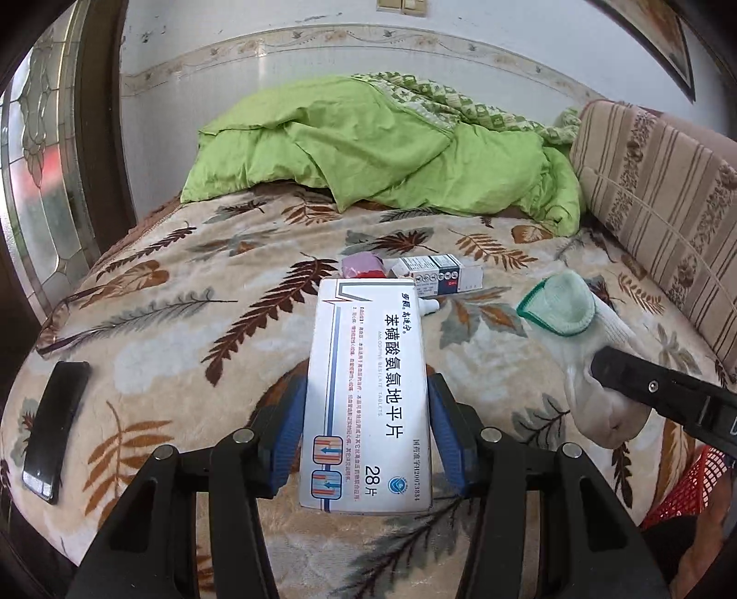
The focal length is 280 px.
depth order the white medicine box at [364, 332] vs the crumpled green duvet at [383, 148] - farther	The crumpled green duvet
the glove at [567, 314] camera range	0.115 metres
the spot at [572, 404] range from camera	0.113 metres
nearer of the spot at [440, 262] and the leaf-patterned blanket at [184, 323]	The leaf-patterned blanket at [184, 323]
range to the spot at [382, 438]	0.098 metres
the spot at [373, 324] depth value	0.128 metres
